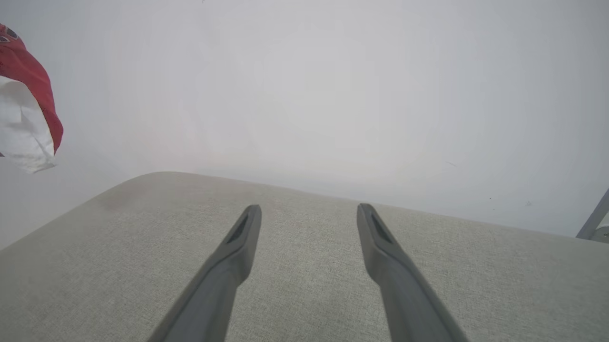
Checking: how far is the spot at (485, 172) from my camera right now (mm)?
around 447 mm
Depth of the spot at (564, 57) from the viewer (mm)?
around 327 mm
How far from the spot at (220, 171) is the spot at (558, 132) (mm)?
around 741 mm
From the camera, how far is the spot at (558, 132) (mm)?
around 373 mm
